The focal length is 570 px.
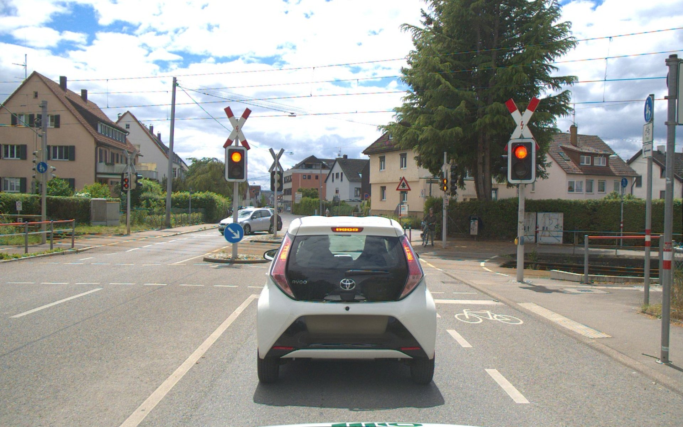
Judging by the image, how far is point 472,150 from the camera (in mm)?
28979

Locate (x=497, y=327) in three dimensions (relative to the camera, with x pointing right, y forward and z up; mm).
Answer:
(2082, 7953, -1545)

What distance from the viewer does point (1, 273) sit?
1360 centimetres

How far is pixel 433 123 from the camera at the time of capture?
2640cm

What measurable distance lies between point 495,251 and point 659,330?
16.5m

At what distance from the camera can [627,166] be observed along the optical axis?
206 feet

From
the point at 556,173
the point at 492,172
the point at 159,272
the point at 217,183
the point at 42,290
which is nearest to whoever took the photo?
the point at 42,290

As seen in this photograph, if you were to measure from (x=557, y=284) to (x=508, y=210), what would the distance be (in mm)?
14720

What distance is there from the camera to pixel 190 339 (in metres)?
6.82

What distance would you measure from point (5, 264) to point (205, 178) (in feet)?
184

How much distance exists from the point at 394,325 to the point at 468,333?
283 centimetres

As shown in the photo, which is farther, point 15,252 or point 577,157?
point 577,157

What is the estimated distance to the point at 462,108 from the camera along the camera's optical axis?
2433 cm

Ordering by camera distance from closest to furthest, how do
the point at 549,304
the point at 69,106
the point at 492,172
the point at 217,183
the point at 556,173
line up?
1. the point at 549,304
2. the point at 492,172
3. the point at 69,106
4. the point at 556,173
5. the point at 217,183

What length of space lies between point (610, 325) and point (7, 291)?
1027 cm

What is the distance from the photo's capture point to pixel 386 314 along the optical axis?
4912 millimetres

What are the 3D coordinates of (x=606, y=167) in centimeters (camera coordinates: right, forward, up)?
(2748, 6088, 436)

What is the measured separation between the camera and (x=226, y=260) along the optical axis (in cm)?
1653

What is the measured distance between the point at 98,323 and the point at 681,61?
7592mm

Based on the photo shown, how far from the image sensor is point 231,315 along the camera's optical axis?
8478mm

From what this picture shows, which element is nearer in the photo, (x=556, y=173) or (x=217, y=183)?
(x=556, y=173)

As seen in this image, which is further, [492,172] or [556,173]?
[556,173]

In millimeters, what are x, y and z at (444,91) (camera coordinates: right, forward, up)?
(4323, 25363, 4985)
